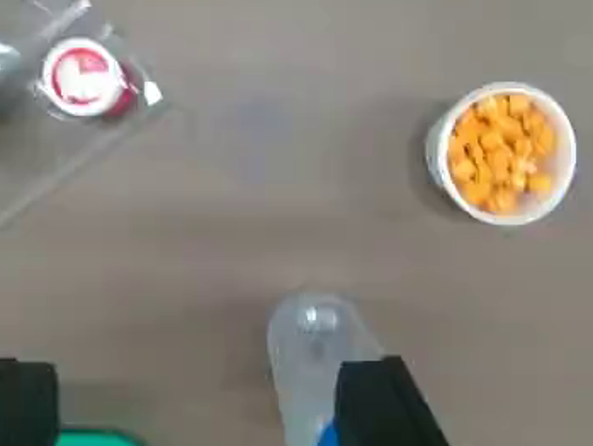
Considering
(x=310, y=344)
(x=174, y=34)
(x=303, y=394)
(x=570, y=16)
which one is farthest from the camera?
(x=570, y=16)

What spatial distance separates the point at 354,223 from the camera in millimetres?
622

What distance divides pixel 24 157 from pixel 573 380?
56.1 cm

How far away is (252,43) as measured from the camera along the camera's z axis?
587mm

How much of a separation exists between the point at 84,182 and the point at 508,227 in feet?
1.309

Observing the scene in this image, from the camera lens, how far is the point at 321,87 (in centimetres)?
60.0

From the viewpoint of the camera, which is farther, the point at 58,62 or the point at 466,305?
the point at 466,305

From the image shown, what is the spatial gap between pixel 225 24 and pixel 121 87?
14.5cm

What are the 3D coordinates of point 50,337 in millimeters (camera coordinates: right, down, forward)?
(-230, 106, 605)

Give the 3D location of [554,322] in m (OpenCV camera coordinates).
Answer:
(0.245, 0.093, 0.659)

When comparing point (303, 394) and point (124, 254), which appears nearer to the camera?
point (303, 394)

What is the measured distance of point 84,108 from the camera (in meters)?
0.471

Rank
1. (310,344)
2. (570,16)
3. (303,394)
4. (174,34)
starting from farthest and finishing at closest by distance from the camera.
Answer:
(570,16)
(174,34)
(310,344)
(303,394)

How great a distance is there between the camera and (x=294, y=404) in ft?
1.473

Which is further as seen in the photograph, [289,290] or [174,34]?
[289,290]

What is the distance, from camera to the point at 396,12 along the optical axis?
0.597 m

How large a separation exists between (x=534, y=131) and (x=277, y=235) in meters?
0.241

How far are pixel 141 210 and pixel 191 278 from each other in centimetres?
7.8

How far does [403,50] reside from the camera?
0.603 m

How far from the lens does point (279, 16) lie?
0.586 meters

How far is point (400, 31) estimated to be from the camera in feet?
1.970

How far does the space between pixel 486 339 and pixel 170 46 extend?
405 millimetres

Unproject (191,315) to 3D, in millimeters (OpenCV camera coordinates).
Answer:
(-99, 85, 617)
